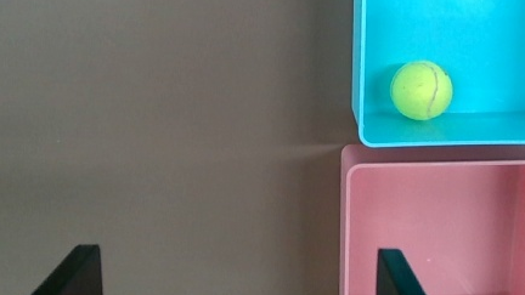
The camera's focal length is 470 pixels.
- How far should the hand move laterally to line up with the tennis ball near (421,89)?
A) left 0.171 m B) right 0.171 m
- B
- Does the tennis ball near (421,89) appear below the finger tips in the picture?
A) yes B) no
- B
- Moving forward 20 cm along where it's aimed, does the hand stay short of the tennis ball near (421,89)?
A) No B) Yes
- B
